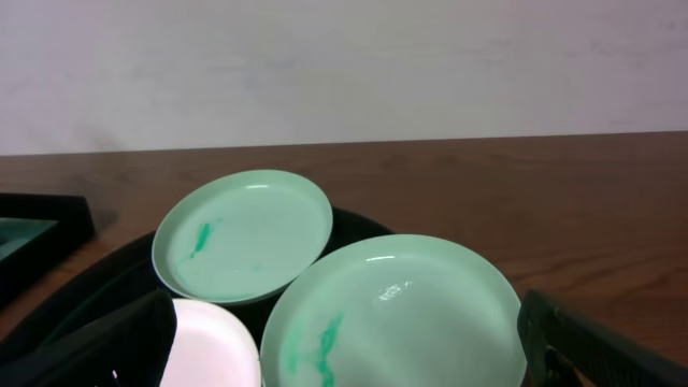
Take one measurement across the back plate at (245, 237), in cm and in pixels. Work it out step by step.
Actual span ≈ 18.2 cm
Edge pixels: (154, 267), (331, 208)
Span in pixels = sqrt((331 - 154)^2 + (267 - 208)^2) = 187 px
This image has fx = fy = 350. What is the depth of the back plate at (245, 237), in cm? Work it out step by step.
Depth = focal length * actual span / span in pixels = 350 * 18.2 / 187 = 34.1 cm
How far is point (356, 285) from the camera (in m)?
0.303
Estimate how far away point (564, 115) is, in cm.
55.0
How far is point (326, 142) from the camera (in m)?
0.619
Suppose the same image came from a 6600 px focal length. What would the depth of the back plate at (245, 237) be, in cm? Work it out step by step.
Depth = focal length * actual span / span in pixels = 6600 * 18.2 / 187 = 642.4 cm
